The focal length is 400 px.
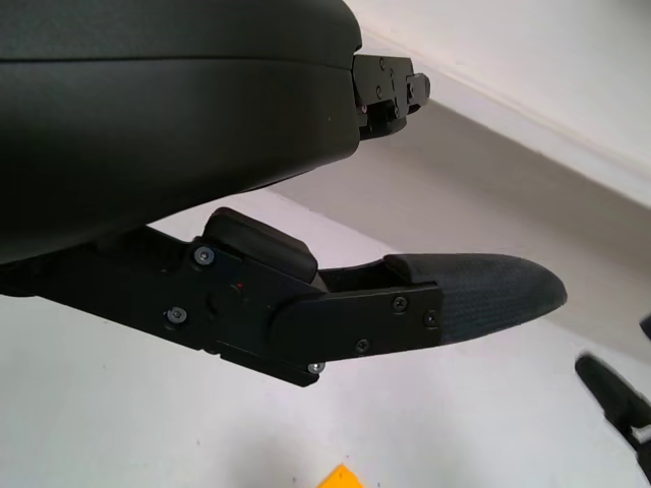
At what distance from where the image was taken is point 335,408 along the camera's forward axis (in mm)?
393

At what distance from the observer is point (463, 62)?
0.552 m

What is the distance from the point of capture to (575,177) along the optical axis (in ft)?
1.902

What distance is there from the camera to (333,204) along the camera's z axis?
650 mm

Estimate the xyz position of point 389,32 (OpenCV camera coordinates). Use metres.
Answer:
(0.087, -0.289, 0.548)

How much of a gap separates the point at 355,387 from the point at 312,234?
257 mm

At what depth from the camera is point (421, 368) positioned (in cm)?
48.8

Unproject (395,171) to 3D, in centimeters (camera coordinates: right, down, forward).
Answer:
(10.6, -10.6, 61.2)

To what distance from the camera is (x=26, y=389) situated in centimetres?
29.1

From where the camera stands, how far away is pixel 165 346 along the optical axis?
0.367 m

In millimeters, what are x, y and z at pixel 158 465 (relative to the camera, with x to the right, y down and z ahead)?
(-123, 165, 290)

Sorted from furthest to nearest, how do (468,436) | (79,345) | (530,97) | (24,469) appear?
(530,97) > (468,436) > (79,345) > (24,469)

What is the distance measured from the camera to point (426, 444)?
15.92 inches

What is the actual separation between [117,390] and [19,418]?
2.46 inches

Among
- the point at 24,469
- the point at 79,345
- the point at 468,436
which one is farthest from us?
the point at 468,436

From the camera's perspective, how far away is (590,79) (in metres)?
0.543

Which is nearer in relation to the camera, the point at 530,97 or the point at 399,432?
the point at 399,432

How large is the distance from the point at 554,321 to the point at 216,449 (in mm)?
616

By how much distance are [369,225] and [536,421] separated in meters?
0.357

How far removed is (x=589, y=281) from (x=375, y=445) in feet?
1.607

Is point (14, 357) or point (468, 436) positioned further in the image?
point (468, 436)

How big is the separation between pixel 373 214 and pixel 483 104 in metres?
0.226
